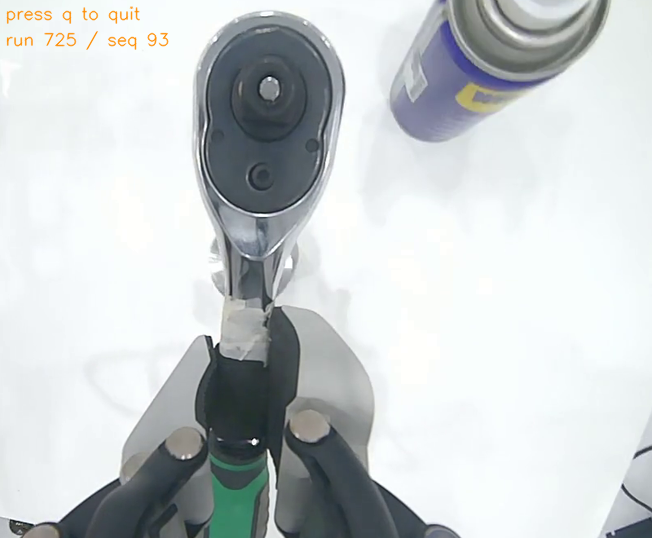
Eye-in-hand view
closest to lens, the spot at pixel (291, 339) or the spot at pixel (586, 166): the spot at pixel (291, 339)
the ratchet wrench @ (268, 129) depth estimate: 9 cm
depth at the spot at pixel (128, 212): 22 cm
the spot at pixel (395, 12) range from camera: 21 cm
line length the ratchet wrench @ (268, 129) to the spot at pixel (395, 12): 16 cm
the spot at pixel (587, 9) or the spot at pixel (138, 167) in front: the spot at pixel (587, 9)
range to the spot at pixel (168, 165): 22 cm
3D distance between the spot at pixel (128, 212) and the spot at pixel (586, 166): 24 cm
